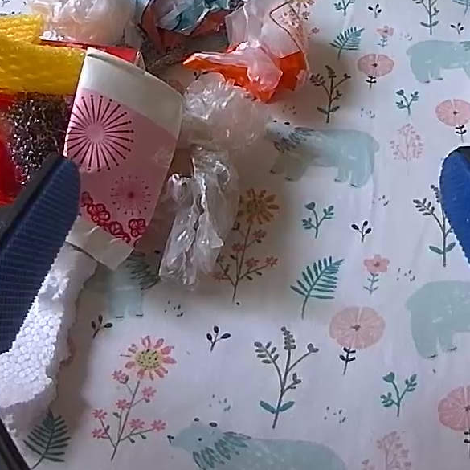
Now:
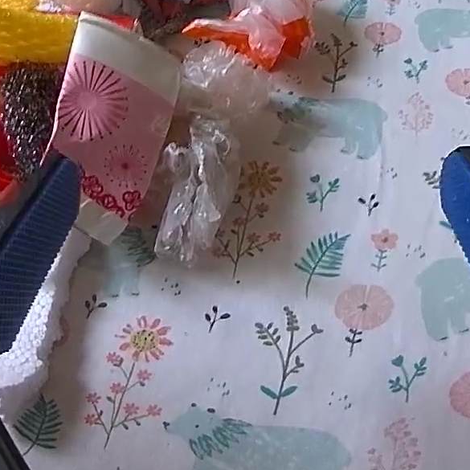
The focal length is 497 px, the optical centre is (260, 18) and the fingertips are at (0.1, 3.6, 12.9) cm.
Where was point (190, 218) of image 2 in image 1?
[193, 245]
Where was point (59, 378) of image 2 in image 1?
[66, 395]
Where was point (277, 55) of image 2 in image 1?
[274, 88]
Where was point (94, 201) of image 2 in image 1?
[101, 227]
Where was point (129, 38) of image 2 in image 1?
[134, 73]
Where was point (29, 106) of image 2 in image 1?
[37, 136]
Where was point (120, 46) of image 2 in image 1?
[126, 80]
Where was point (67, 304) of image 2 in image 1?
[73, 324]
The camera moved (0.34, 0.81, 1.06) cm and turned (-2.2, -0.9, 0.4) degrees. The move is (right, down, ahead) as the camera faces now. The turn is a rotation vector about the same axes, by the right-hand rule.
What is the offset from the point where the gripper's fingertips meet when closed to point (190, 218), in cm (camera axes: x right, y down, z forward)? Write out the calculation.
Match in image 1: (193, 245)
Lens distortion: noticeable, but triangulation still works here
With the camera's turn undone = (193, 245) rotated by (2.2, 0.9, -0.4) degrees = (203, 222)
Parallax in x = 203 - 190 = 13 px
Pixels from centre = 203 - 260 = -57 px
Depth = (focal length × move right - pixels from centre × move ahead) / parallax = (497 × 0.34 - (-57) × 1.06) / 13 = (168.98 - (-60.42)) / 13 = 229.4 / 13 = 17.6 cm
Right of the camera ≈ -2.6 cm
Down from the camera ≈ 7.6 cm
From the fingertips = (right, down, depth) - fingertips = (-2.6, 7.6, 17.6) - (0.1, 3.6, 12.9) = (-2.7, 4.0, 4.7) cm
Between the fingers? no
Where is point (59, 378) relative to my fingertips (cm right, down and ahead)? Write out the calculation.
Match in image 1: (66, 395)
Lens distortion: noticeable, but triangulation still works here
With the camera's turn undone = (66, 395) rotated by (2.2, 0.9, -0.4) degrees = (83, 365)
Parallax in x = 83 - 59 = 24 px
Pixels from centre = 83 - 260 = -177 px
Depth = (focal length × move right - pixels from centre × move ahead) / parallax = (497 × 0.34 - (-177) × 1.06) / 24 = (168.98 - (-187.62)) / 24 = 356.6 / 24 = 14.9 cm
Right of the camera ≈ -8.1 cm
Down from the camera ≈ 14.5 cm
From the fingertips = (right, down, depth) - fingertips = (-8.1, 14.5, 14.9) - (0.1, 3.6, 12.9) = (-8.2, 10.9, 2.0) cm
Between the fingers? no
